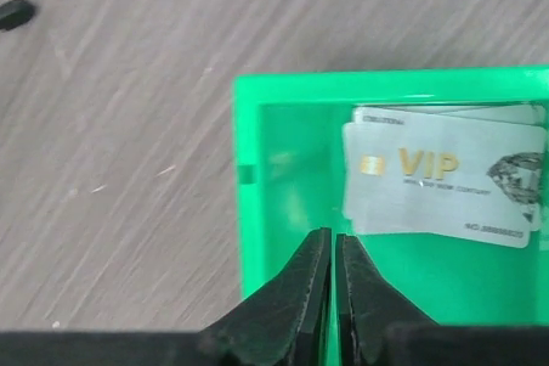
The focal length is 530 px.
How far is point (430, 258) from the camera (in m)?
0.251
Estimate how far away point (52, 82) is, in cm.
30.4
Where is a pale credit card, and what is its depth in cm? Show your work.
Location: (441, 170)
Edges: (435, 232), (446, 116)
Size in pixels = √((446 - 435)² + (232 - 116)²) = 117 px
Real size ≈ 5.4 cm
Distance = focal length × real size / size in pixels = 530 × 5.4 / 117 = 24.5 cm
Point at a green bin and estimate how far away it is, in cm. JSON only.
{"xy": [474, 283], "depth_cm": 24.7}
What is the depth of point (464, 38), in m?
0.236
